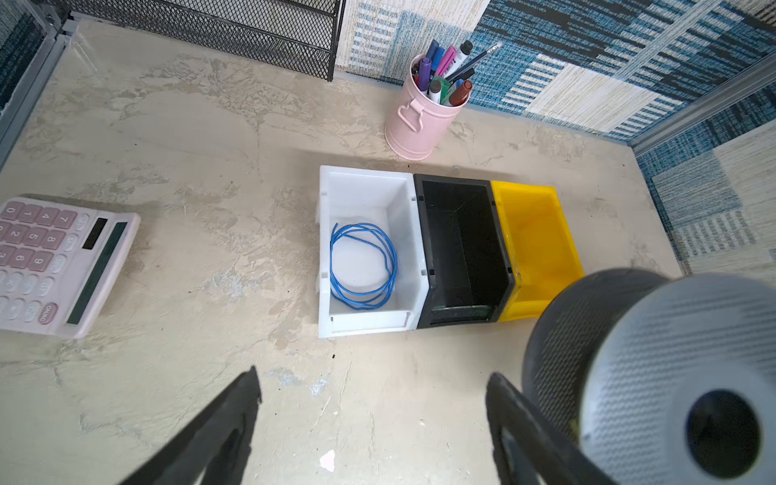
Operator: position of the grey perforated spool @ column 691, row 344 wrt camera, x right, y down, z forward, units centimetres?
Robot: (21.7, 7.0, 18.5)
Operator: Assuming the axes x right, y down, z forward, what is the location of the pink calculator in centimetres relative to the camera?
Robot: (-31.5, 1.1, 27.6)
